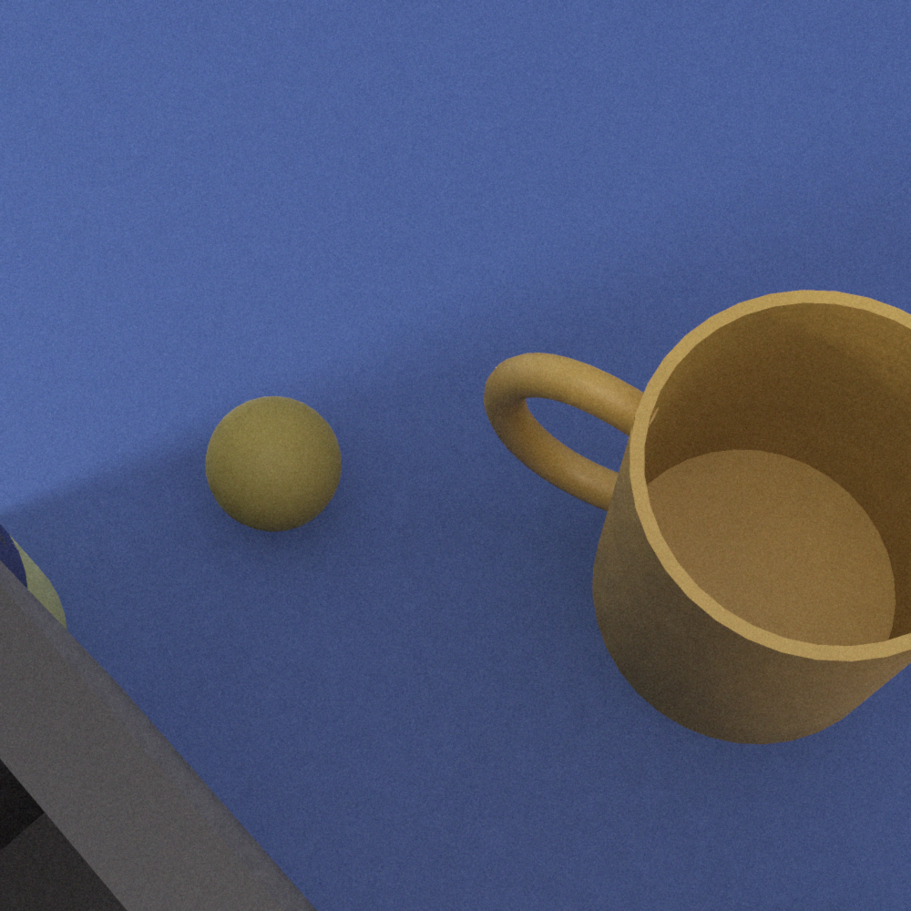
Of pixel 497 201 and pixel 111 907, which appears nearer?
pixel 111 907

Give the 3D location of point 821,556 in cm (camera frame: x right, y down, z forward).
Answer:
(9.4, 2.6, 40.6)

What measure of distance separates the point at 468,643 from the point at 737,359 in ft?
0.338

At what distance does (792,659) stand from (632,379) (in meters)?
0.133

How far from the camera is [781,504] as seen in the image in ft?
1.347

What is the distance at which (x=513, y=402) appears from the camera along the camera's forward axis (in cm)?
35.9

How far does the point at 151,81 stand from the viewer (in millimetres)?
460

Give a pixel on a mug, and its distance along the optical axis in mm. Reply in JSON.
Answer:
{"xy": [745, 510], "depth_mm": 410}

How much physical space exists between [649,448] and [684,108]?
130 mm

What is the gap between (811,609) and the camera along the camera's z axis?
401 millimetres

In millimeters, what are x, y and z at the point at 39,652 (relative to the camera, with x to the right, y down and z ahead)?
(-47, 22, 177)

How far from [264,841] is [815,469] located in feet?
0.558

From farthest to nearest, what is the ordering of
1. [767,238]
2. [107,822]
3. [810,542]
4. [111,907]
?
[767,238], [810,542], [111,907], [107,822]

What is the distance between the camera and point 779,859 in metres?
0.383

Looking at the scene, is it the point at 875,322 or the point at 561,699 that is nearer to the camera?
the point at 875,322

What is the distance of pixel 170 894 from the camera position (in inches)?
6.61

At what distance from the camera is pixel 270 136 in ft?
1.487

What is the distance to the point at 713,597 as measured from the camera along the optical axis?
1.319 ft
